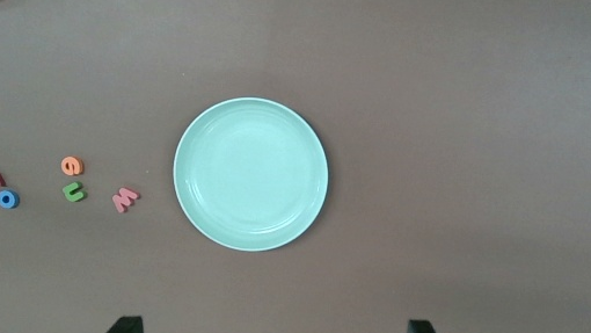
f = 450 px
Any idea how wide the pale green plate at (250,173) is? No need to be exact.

The pale green plate at (250,173) has a width of 20 centimeters.

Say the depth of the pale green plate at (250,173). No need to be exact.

From the lens, the pale green plate at (250,173) is about 59 centimeters away.

